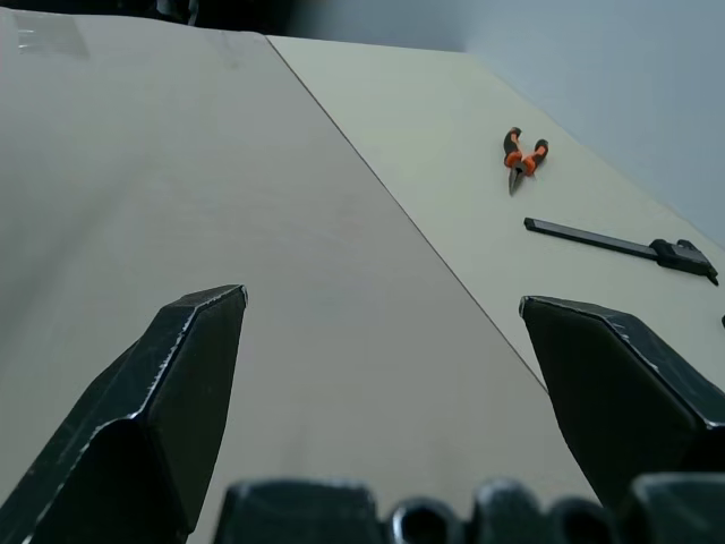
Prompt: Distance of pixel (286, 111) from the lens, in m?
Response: 0.500

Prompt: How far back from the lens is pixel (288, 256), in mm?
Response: 321

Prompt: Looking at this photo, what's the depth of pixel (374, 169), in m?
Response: 0.455

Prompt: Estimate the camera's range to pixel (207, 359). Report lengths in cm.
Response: 7.6

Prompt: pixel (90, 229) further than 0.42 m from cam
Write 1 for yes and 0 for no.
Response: 0

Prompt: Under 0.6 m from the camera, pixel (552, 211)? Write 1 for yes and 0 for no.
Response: 1

